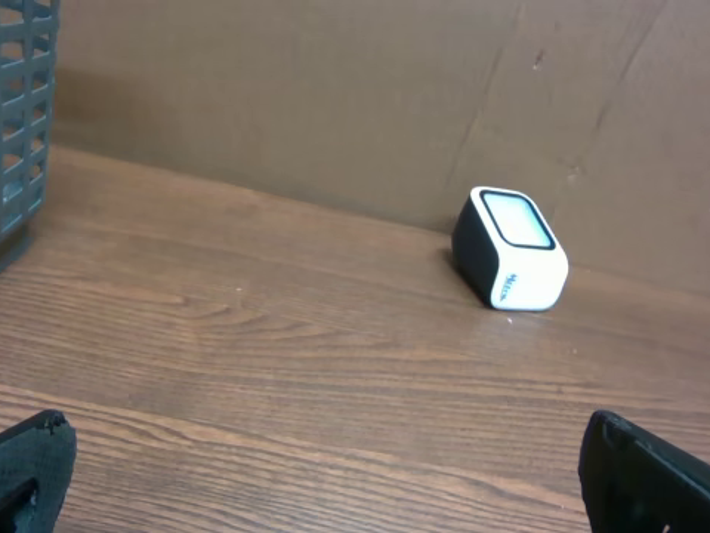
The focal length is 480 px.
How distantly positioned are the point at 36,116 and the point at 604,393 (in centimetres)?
51.2

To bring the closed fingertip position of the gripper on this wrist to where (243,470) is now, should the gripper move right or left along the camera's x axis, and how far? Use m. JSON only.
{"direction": "left", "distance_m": 0.056}

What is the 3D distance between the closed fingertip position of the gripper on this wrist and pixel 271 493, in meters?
0.194

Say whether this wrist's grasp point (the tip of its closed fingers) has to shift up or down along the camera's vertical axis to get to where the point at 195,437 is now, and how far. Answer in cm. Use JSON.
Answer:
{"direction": "down", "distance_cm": 6.7}

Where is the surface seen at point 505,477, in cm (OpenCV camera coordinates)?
(9.8, 13.8, 32.1)

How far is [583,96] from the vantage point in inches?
22.44

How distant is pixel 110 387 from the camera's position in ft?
0.953

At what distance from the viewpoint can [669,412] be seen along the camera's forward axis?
1.426 ft

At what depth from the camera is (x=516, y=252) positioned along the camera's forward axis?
0.491 metres

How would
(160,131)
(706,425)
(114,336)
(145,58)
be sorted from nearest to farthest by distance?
(114,336) → (706,425) → (145,58) → (160,131)

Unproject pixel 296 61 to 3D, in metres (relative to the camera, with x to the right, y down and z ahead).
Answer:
(-0.068, -0.235, 0.547)

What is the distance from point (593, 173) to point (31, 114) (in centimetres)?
60.0

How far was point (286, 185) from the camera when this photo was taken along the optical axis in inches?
24.46

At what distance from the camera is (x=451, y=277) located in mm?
545

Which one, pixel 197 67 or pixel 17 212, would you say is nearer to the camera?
pixel 17 212

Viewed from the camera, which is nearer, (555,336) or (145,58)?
(555,336)

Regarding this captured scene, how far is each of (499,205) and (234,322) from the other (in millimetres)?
316

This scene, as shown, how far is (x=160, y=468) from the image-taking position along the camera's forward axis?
0.837 ft

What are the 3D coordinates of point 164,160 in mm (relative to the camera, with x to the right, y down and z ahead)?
(-246, -137, 603)

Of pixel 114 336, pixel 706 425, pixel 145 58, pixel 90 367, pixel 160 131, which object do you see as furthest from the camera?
pixel 160 131

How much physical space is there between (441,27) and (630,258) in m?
0.401

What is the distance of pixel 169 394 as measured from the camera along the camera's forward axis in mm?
299

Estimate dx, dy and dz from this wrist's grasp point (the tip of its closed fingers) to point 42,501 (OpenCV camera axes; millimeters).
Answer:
(-47, 8, -14)

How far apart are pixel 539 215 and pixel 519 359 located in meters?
0.183

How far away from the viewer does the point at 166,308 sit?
1.208ft

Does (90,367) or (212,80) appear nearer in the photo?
(90,367)

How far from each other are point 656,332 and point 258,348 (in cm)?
46.0
